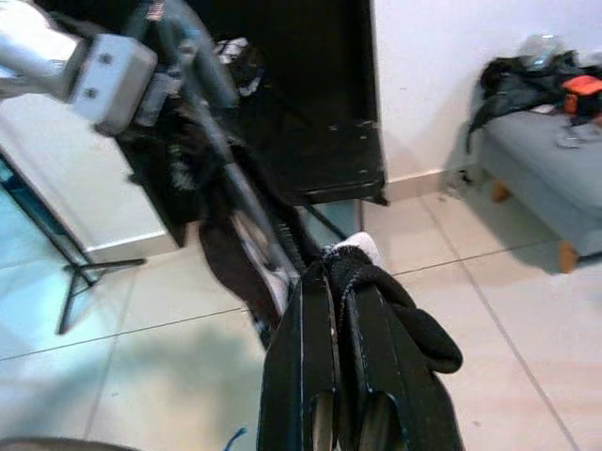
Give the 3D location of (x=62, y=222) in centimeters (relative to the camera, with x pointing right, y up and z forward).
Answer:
(-79.4, -0.8, 127.3)

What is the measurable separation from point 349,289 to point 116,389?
3.945 feet

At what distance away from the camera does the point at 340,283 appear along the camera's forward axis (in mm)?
88

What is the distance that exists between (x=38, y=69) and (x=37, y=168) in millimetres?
1133

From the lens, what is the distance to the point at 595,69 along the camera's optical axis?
103.6cm

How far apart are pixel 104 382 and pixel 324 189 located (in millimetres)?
839

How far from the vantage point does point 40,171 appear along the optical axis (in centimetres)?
115.8

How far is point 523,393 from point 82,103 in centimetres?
101.8

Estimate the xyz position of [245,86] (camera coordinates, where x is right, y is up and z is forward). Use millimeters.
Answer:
(-129, 317, 906)

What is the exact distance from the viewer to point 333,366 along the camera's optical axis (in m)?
0.069

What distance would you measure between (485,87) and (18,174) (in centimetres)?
141.2

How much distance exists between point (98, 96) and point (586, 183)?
0.973m

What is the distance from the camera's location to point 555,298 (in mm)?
987

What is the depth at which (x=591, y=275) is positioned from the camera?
100.8 centimetres

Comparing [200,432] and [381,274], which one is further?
[200,432]

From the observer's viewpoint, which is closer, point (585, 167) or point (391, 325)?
point (391, 325)

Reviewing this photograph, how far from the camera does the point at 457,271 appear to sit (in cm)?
110.5

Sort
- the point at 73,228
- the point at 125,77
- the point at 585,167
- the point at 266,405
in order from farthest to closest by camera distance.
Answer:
1. the point at 73,228
2. the point at 585,167
3. the point at 125,77
4. the point at 266,405

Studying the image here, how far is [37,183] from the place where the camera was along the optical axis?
46.39 inches

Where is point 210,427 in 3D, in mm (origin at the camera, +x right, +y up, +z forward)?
(-219, -514, 932)

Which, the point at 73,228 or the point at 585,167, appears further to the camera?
the point at 73,228

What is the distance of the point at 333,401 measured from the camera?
0.067 meters

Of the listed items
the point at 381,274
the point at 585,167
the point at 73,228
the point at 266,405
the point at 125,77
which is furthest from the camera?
the point at 73,228
